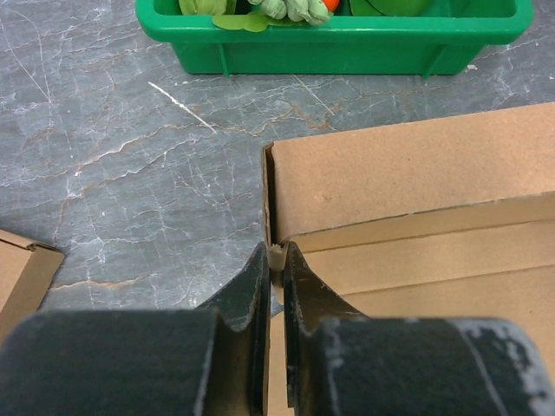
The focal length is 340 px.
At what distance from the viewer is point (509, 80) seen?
0.883ft

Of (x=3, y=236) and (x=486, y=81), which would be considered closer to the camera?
(x=3, y=236)

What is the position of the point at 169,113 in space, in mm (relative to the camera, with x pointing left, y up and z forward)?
(85, 71, 254)

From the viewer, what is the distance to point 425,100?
0.860 ft

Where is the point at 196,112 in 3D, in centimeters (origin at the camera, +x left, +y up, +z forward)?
(6.5, 7.3, 25.5)

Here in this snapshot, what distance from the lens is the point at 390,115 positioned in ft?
0.845

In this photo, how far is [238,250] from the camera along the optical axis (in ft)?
0.746

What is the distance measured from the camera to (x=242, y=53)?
9.14 inches

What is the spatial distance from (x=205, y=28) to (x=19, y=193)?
0.172m

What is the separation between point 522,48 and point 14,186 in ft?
1.332

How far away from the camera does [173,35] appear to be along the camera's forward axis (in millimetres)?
204

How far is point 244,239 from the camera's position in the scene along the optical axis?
0.753 ft

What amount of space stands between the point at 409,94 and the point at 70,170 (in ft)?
0.848

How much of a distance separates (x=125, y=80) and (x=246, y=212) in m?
0.144

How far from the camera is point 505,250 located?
0.693 feet

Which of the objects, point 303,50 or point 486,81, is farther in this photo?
point 486,81

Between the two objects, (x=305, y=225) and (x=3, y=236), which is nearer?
(x=305, y=225)

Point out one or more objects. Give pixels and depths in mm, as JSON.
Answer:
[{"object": "paper box", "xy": [407, 178], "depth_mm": 90}, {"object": "green bin", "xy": [347, 42], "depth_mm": 213}]
